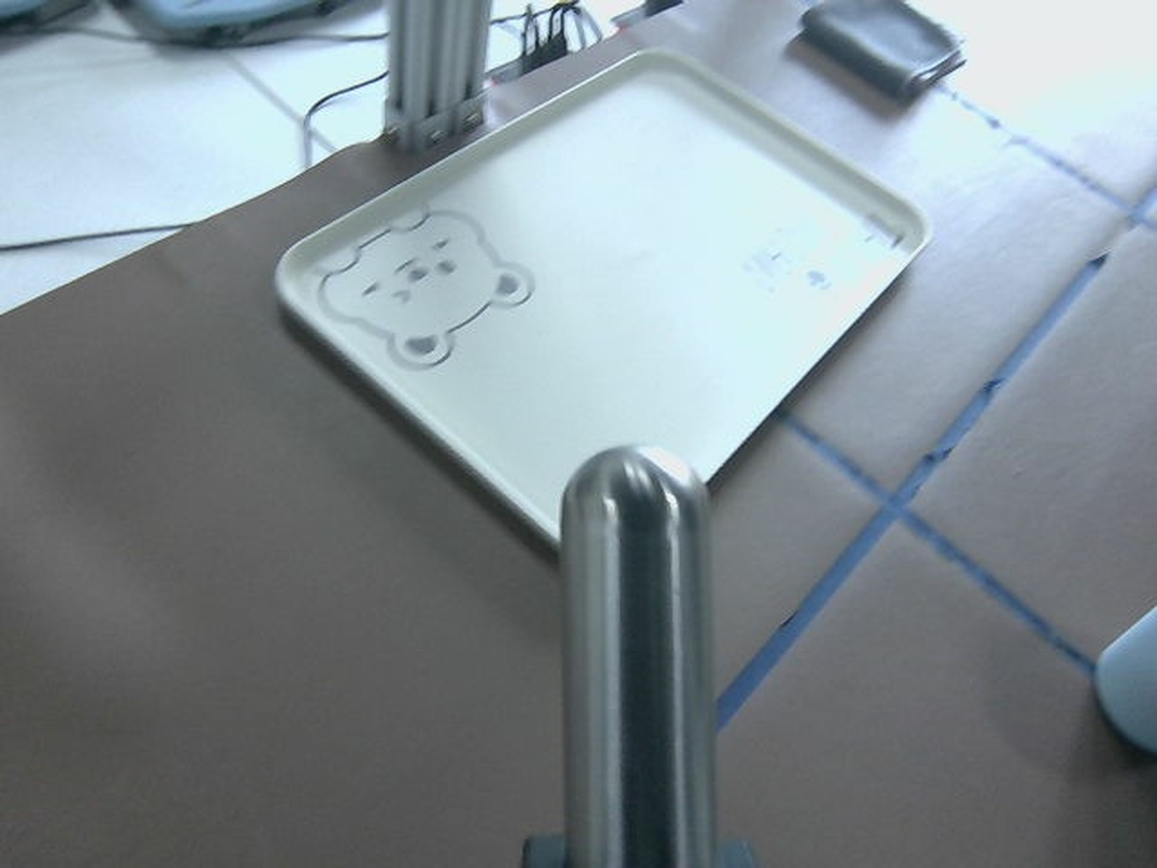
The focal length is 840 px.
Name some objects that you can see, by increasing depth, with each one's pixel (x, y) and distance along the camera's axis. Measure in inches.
1. light blue cup: [1127, 669]; 16.6 in
2. aluminum profile post: [436, 49]; 19.9 in
3. white plastic tray: [649, 254]; 21.2 in
4. gray folded cloth: [895, 47]; 26.9 in

